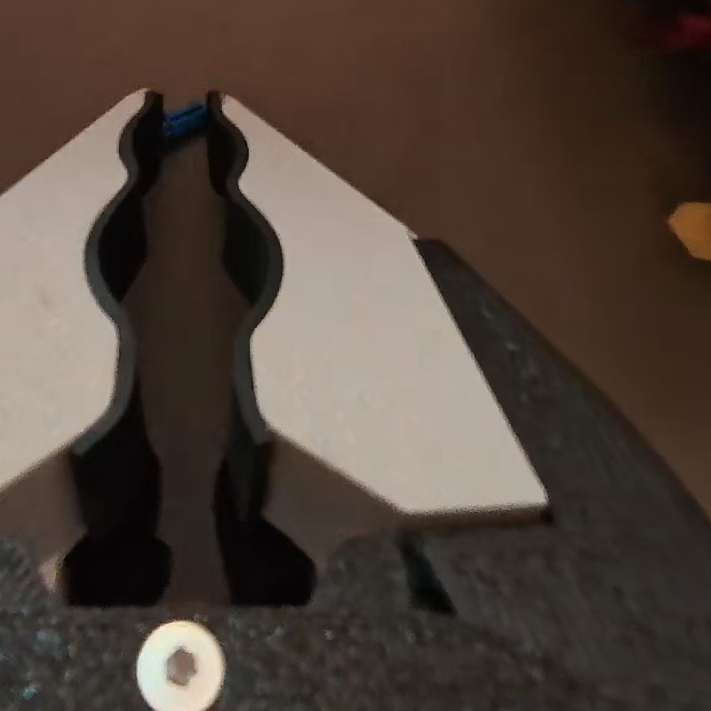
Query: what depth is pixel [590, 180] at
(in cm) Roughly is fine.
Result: 16 cm
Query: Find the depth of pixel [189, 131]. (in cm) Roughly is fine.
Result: 14 cm
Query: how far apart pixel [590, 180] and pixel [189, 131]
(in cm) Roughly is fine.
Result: 8 cm
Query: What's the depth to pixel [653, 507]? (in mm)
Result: 76 mm
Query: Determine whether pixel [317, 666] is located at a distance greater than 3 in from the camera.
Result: No
